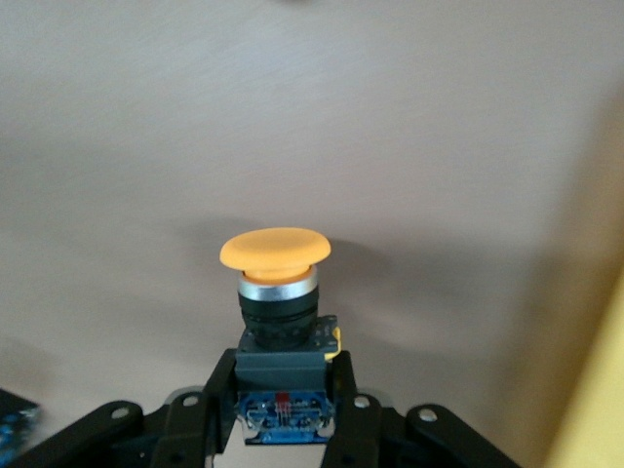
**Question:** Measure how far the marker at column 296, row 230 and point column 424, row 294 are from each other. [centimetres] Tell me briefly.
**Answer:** I don't see any marker in this image.

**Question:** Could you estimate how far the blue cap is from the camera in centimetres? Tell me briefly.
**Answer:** There isn't a blue cap in this view.

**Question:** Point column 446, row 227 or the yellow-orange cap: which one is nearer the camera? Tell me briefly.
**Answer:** Closer: the yellow-orange cap

